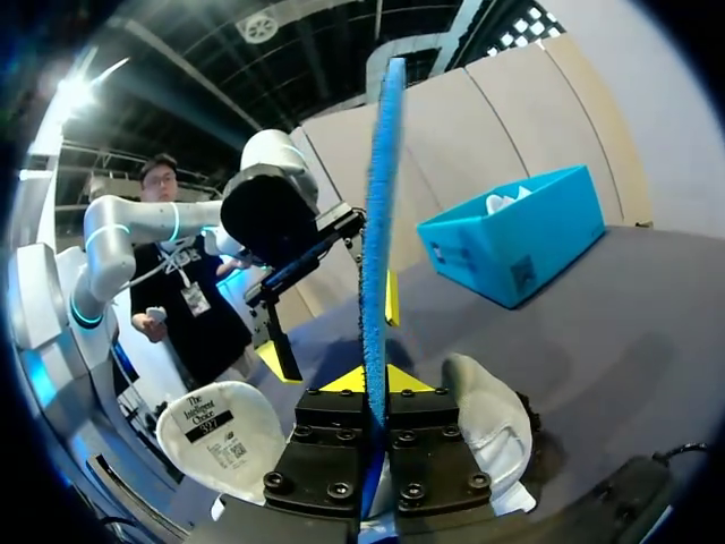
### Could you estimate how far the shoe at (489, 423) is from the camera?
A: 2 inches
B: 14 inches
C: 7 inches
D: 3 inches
D

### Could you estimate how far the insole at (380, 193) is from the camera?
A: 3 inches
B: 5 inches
A

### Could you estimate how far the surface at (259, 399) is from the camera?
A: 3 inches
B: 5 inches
B

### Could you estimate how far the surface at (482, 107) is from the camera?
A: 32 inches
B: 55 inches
B

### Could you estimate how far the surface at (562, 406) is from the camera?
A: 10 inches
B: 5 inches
B

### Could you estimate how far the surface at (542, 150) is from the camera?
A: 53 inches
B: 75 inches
A

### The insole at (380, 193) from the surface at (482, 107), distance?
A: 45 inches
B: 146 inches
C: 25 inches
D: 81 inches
D

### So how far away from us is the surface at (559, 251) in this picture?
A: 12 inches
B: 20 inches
A

